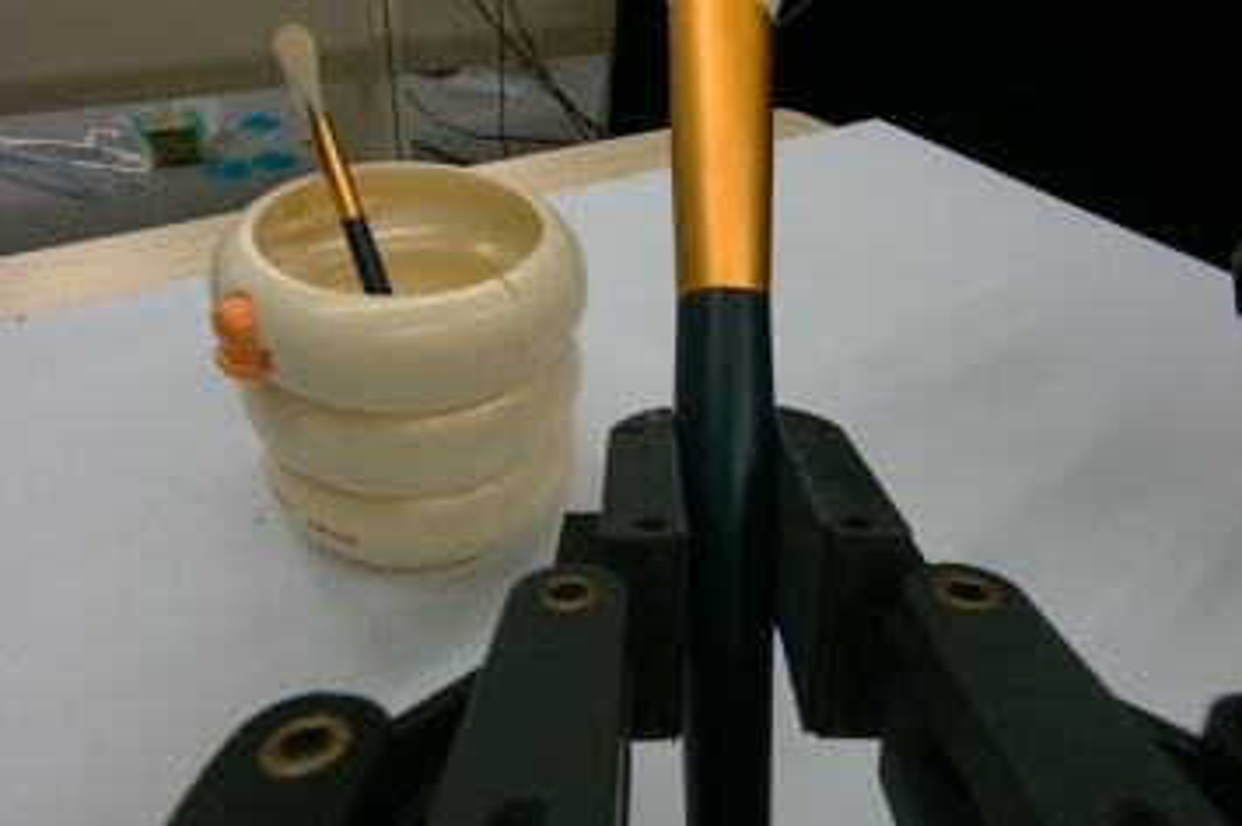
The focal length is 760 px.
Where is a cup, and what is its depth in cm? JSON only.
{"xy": [407, 386], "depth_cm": 19.1}
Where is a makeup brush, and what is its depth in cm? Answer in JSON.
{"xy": [295, 43], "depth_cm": 21.5}
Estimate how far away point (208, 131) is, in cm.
194.4
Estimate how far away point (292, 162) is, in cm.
194.4
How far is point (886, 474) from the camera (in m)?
0.31
